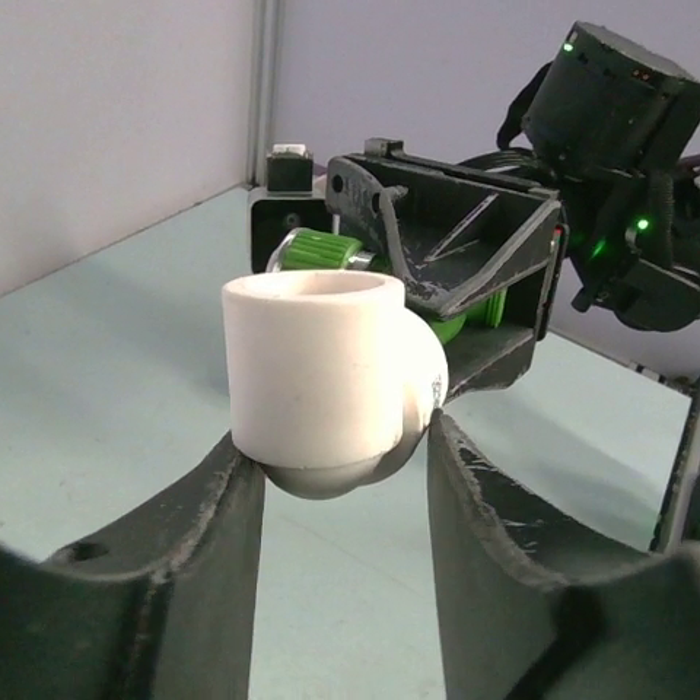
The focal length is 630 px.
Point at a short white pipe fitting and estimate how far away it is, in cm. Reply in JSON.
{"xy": [334, 358], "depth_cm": 11.3}
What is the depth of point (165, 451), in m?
0.57
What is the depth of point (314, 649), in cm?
45.7
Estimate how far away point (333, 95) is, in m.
0.90
